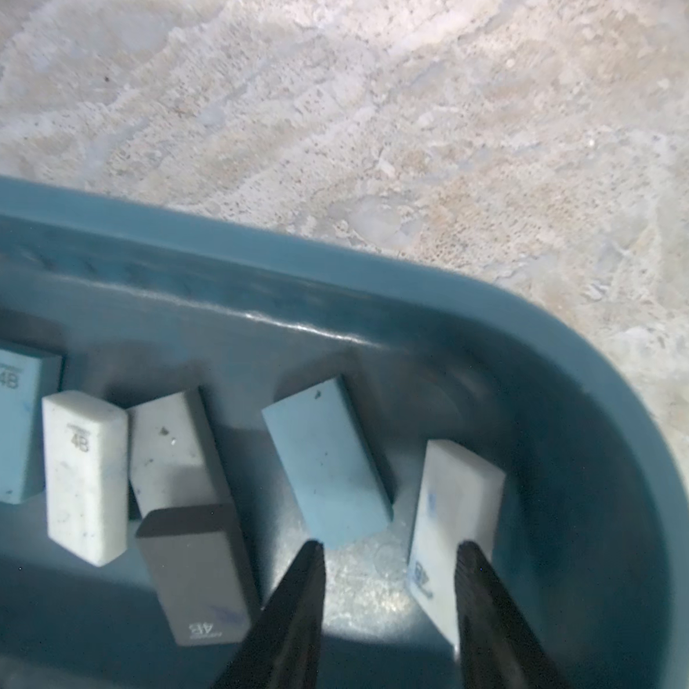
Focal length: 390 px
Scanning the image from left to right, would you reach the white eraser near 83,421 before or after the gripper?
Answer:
Before
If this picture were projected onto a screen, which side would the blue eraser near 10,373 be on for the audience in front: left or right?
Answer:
Left
